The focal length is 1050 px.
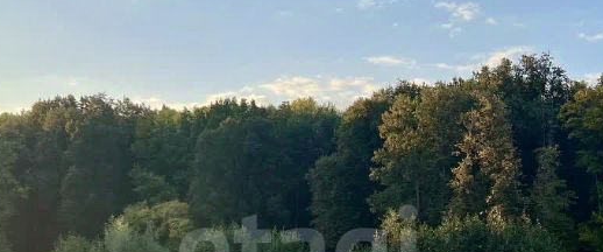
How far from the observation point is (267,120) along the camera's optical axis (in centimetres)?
6933

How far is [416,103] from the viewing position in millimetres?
58088

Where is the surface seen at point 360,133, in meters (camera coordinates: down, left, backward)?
(0.46, -3.49, -62.61)

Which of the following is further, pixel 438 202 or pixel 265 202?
pixel 265 202

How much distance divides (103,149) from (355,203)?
69.3 ft

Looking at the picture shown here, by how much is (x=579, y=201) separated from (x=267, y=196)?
19.9 meters

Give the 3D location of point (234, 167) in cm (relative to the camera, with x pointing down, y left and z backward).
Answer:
(260, 420, -6620)

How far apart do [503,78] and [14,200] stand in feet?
111

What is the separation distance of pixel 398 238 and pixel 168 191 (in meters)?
22.3

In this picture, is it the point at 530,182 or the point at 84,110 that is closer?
the point at 530,182

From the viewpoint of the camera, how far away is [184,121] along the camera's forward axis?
77.1 m

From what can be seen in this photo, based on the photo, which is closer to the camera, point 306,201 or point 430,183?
point 430,183

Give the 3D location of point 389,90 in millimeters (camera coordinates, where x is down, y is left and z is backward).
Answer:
(-2154, -5355, -64327)

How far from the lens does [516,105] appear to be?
57.4m

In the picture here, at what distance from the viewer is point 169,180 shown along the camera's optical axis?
236ft

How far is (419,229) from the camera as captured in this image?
4979 centimetres

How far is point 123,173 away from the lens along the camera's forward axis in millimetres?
74291

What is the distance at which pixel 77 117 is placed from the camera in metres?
74.7

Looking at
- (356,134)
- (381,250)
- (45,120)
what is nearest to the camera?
(381,250)

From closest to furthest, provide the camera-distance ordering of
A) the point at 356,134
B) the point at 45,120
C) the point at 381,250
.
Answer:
the point at 381,250 < the point at 356,134 < the point at 45,120

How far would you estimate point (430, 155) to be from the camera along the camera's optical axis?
56.3 m

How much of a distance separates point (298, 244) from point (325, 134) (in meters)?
16.8

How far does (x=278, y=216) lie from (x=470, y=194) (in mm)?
16492
